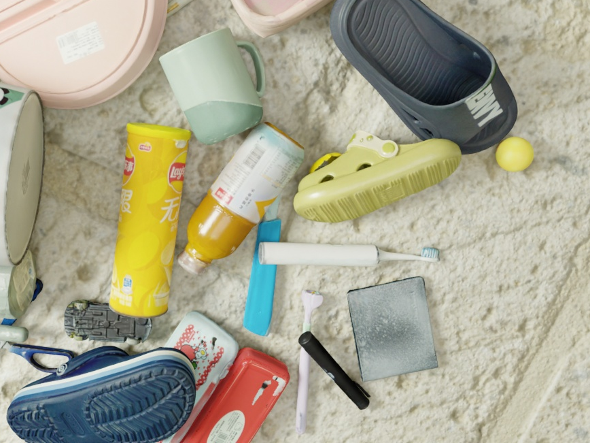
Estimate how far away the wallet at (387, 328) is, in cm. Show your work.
Opposite edges: (384, 283), (401, 374)
Physical span parallel to the image plane ≈ 11.3 cm
Span in the image = √((401 − 384)² + (374 − 283)²) = 93 px
Focal length ≈ 620 px
Distance from the camera = focal length × physical span ÷ span in the image = 620 × 11.3 ÷ 93 = 75.3 cm
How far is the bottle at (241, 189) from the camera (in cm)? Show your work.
Opposite edges: (285, 133), (186, 271)
Physical span parallel to the image plane ≈ 19.2 cm
Span in the image = √((285 − 186)² + (271 − 133)²) = 170 px
Distance from the camera = focal length × physical span ÷ span in the image = 620 × 19.2 ÷ 170 = 70.0 cm
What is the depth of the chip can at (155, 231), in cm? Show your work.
Opposite edges: (158, 124), (137, 316)
Physical span parallel to the image plane ≈ 21.9 cm
Span in the image = √((158 − 137)² + (316 − 124)²) = 193 px
Distance from the camera = focal length × physical span ÷ span in the image = 620 × 21.9 ÷ 193 = 70.4 cm
